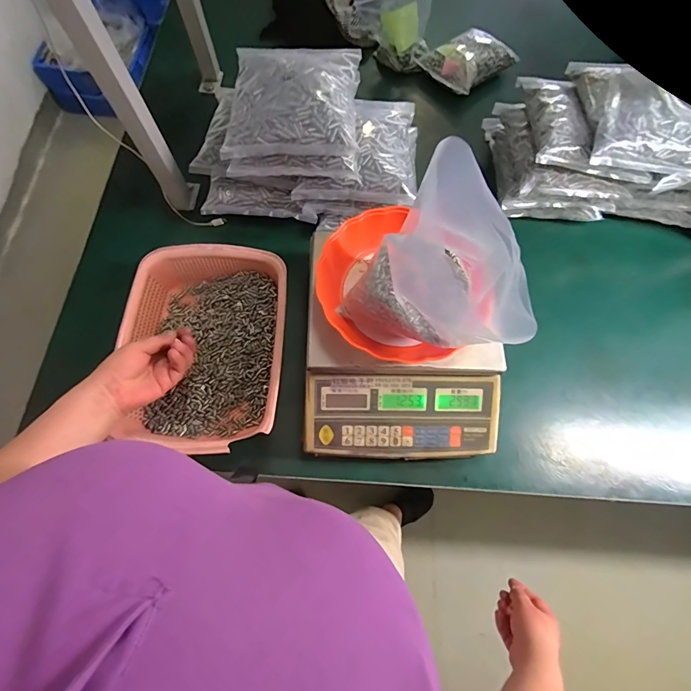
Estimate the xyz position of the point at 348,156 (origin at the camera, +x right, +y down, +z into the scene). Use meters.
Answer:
(0.004, -0.270, 0.540)

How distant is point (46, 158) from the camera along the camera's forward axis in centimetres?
162.8

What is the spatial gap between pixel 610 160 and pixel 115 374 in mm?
702

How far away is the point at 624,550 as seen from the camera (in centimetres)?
123.1

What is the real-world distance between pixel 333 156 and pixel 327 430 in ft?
1.247

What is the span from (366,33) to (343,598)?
987mm

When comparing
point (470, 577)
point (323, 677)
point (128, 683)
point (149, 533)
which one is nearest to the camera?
point (128, 683)

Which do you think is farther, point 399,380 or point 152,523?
point 399,380

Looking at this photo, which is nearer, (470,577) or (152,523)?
(152,523)

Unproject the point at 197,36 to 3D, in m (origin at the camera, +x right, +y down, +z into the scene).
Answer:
(-0.274, -0.571, 0.701)

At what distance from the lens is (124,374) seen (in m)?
0.422

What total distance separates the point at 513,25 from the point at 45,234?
180.9cm

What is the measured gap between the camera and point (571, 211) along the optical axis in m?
0.668

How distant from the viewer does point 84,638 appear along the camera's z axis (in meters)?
0.148

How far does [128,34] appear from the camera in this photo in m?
1.476

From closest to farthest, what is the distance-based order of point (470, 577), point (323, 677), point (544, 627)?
point (323, 677) → point (544, 627) → point (470, 577)

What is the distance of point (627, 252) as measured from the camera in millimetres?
753

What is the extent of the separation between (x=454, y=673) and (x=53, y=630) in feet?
3.897

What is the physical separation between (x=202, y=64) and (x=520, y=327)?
31.72 inches

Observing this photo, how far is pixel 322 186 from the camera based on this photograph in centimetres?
57.5

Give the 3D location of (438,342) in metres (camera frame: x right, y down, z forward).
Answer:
(0.102, -0.004, 0.417)

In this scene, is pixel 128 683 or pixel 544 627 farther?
pixel 544 627

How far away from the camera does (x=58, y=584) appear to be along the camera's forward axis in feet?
0.536
